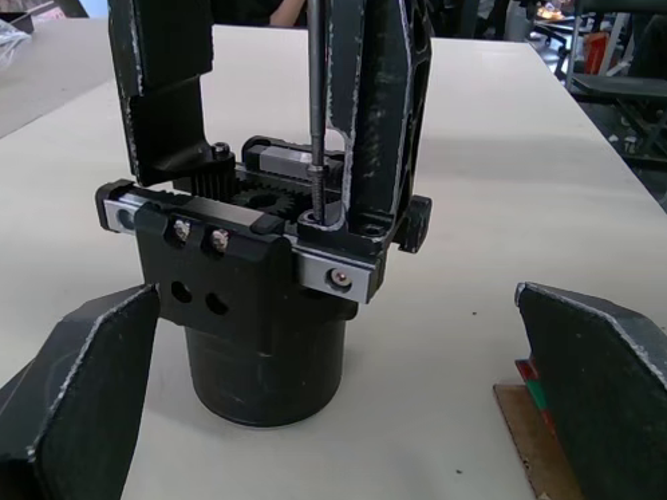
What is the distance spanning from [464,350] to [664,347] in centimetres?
11.1

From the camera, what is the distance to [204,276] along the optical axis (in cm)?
11.2

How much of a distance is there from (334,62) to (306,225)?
3.3 centimetres

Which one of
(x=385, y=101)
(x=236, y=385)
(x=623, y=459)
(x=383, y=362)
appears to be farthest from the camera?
(x=383, y=362)

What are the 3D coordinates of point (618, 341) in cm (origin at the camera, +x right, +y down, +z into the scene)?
(3.9, 1.3, 7.5)

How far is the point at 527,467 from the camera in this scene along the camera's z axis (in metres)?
0.139

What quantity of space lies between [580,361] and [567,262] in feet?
0.532

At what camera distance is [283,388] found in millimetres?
138

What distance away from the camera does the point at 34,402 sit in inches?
2.35

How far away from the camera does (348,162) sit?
10.5cm

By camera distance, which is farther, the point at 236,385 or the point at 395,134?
the point at 236,385

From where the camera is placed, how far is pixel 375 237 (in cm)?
11.0

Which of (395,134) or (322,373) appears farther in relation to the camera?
(322,373)

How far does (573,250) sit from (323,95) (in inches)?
7.00

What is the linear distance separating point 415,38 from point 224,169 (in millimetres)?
69

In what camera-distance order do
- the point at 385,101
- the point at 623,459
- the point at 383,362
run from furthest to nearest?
the point at 383,362 → the point at 385,101 → the point at 623,459

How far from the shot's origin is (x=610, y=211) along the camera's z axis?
277 millimetres

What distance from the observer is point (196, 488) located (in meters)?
0.130

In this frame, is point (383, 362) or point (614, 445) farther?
point (383, 362)

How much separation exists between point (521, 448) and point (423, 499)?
0.032 metres

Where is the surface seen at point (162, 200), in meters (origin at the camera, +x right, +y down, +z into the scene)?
(-0.040, -0.012, 0.121)

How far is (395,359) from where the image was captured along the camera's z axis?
6.90 inches

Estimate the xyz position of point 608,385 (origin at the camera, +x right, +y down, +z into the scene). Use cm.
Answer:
(3.9, 1.9, 7.6)
